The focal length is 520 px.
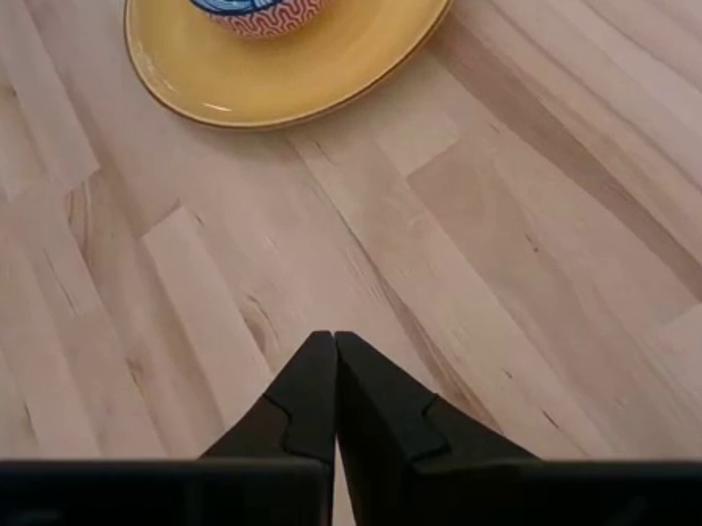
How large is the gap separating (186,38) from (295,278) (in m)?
0.215

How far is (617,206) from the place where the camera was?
30.4 cm

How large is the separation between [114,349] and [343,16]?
28.8 centimetres

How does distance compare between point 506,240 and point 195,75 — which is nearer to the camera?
point 506,240

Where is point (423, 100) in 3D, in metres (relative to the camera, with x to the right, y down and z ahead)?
(0.047, -0.107, 0.345)

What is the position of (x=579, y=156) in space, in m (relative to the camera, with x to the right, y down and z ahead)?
(0.132, -0.062, 0.315)

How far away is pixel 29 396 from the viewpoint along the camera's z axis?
35.5cm

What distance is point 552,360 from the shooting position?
29.1 cm

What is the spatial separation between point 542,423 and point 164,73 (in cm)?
34.9

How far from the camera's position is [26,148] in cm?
41.6

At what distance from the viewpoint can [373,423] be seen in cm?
7.4

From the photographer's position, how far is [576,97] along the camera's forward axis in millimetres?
324

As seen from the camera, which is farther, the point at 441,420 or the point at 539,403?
the point at 539,403

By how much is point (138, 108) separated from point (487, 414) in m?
0.340

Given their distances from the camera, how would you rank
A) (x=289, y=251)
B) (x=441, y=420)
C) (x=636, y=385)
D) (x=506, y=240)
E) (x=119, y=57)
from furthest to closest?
(x=119, y=57)
(x=289, y=251)
(x=506, y=240)
(x=636, y=385)
(x=441, y=420)

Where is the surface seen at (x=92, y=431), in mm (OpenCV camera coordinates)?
(-180, 118, 338)

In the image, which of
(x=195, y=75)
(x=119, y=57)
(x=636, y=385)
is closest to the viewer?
(x=636, y=385)

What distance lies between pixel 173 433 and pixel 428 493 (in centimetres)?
31.0

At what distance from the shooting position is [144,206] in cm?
37.3

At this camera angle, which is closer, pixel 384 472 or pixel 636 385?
pixel 384 472

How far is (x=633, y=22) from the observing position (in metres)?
0.328

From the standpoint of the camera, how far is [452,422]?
0.069 m
